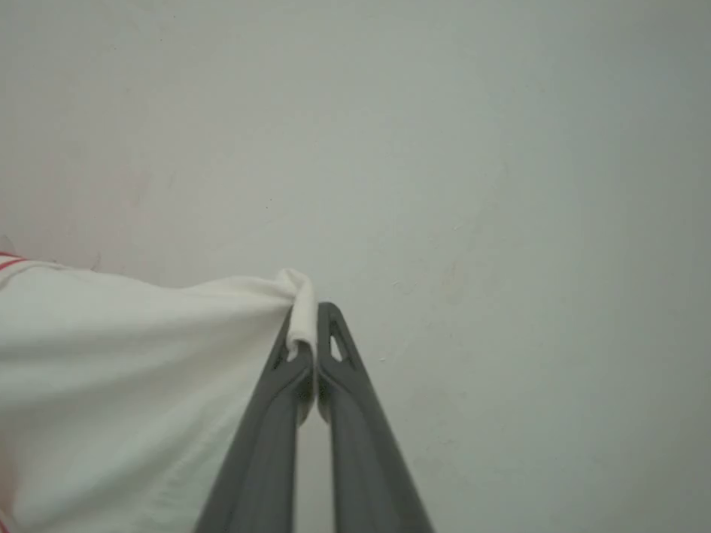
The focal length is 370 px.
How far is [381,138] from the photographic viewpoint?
0.783ft

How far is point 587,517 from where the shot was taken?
1.135 feet

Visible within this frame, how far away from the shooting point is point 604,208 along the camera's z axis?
0.268 m

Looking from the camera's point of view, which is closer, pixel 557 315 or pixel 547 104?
pixel 547 104

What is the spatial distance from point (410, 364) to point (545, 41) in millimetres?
230

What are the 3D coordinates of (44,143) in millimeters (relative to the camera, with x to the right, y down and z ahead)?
(-198, -79, 215)

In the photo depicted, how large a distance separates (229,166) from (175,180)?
0.120ft

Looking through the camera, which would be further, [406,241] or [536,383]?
[536,383]

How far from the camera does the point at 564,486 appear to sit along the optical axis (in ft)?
1.090

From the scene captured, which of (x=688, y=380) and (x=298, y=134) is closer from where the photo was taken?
(x=298, y=134)

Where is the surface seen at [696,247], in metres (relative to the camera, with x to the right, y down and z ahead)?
(0.245, -0.014, 0.284)

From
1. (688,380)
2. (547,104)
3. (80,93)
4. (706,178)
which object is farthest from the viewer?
(688,380)

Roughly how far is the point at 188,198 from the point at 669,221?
13.05 inches

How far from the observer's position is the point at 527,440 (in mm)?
314

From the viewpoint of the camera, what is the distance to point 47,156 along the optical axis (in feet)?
0.712

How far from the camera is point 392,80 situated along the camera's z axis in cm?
23.2

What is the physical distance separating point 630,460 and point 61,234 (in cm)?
48.3

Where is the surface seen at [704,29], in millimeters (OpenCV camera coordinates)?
(245, -166, 269)

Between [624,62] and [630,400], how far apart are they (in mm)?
252

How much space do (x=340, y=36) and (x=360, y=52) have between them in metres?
0.015

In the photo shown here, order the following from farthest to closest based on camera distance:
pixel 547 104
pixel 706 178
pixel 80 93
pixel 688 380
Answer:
pixel 688 380, pixel 706 178, pixel 547 104, pixel 80 93

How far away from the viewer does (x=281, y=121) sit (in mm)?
229

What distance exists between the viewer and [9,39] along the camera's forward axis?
0.648ft
